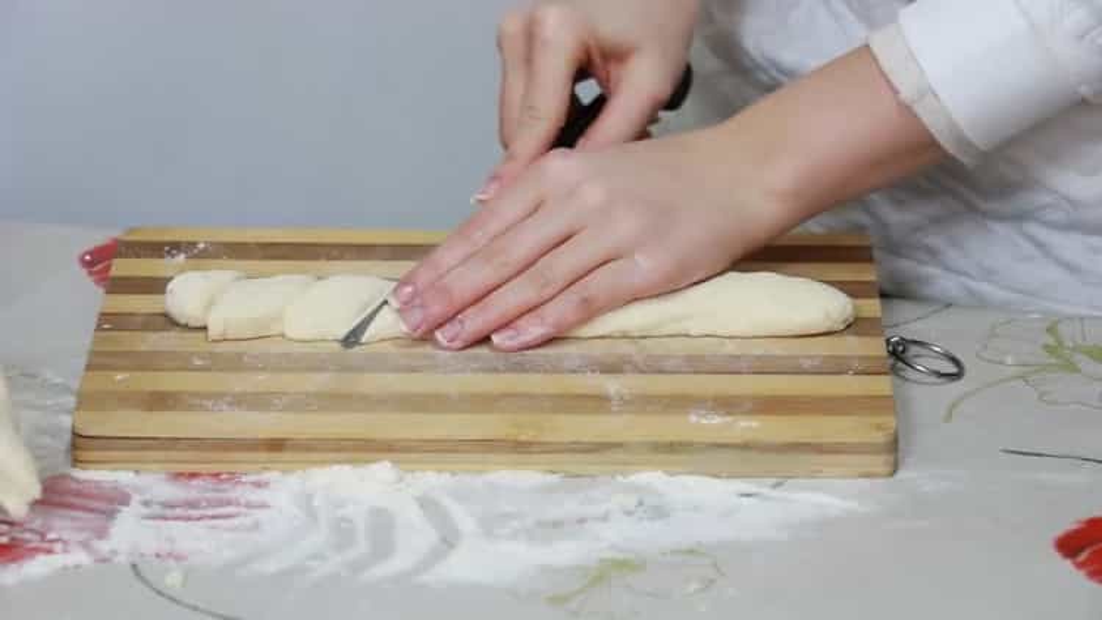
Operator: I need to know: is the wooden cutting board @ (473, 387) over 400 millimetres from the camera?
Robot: Yes
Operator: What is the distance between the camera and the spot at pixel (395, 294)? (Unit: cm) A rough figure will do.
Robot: 103 centimetres
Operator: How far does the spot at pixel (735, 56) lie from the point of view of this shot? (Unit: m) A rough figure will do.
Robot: 1.16 metres
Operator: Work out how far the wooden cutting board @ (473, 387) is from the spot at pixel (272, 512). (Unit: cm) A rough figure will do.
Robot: 10 centimetres
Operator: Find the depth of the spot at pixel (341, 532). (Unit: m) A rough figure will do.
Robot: 0.93 metres
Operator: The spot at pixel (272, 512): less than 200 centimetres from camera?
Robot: Yes
